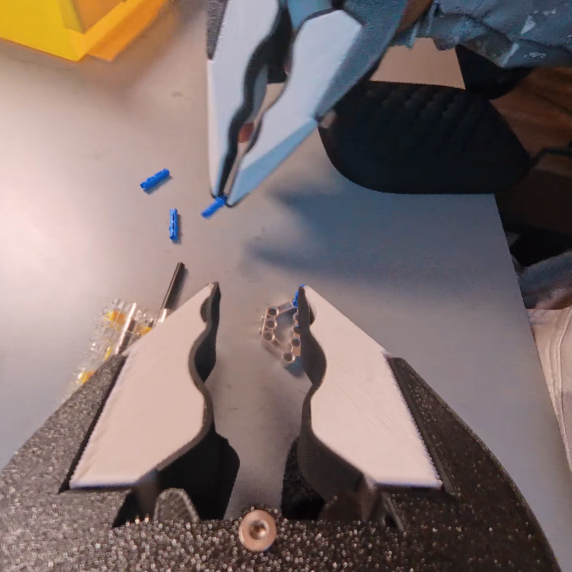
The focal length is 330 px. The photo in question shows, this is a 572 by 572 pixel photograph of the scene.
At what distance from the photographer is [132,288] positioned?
0.613 feet

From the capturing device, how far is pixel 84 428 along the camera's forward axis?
2.62 inches

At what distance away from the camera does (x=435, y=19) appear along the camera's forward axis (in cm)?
24.3

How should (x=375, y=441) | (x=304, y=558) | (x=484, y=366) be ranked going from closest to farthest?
(x=304, y=558) → (x=375, y=441) → (x=484, y=366)

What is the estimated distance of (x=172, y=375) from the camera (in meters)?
0.084

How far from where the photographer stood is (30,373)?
0.149m

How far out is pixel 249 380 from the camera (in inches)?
6.75

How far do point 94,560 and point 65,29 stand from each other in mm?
350

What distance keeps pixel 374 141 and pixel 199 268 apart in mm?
176

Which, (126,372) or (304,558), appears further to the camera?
(126,372)

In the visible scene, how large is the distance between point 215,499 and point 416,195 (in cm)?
26.4

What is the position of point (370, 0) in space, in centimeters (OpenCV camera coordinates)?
(3.6, -12.5, 16.4)

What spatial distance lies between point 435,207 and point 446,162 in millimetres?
35

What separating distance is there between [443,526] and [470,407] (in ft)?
0.526

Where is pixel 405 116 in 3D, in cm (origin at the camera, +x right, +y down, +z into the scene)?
(9.9, -14.0, 30.3)

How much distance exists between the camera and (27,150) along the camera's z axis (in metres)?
0.226

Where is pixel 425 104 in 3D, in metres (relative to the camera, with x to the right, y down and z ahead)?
(0.121, -0.158, 0.321)

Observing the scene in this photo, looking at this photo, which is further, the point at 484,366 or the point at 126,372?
the point at 484,366

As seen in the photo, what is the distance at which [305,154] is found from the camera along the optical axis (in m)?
0.285

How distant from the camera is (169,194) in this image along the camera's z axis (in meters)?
0.232

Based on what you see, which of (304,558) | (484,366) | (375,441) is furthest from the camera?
(484,366)

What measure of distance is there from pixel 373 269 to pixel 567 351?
124 mm
